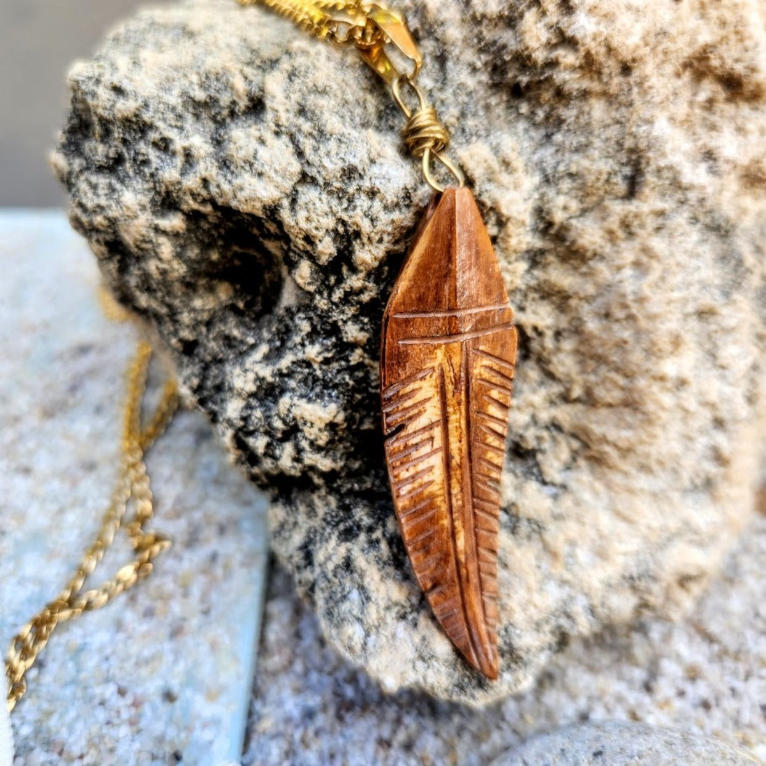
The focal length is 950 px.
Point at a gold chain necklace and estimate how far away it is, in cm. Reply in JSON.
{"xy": [106, 534], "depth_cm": 11.5}
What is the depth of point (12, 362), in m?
0.138
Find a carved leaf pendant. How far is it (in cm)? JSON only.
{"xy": [449, 417], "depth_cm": 9.5}
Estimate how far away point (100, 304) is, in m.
0.151
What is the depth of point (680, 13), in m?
0.094
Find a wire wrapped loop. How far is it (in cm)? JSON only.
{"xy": [425, 133], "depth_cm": 9.1}
